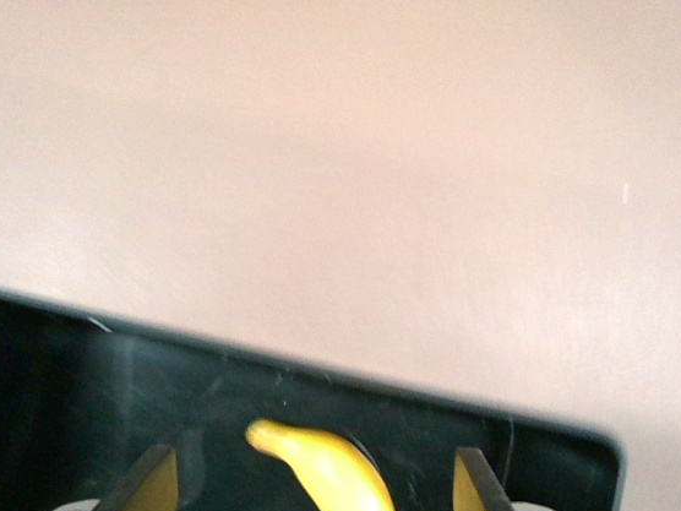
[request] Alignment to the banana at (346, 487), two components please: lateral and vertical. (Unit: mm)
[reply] right: 10; down: 46
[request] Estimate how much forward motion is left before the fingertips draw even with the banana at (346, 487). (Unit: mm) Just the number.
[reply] 86
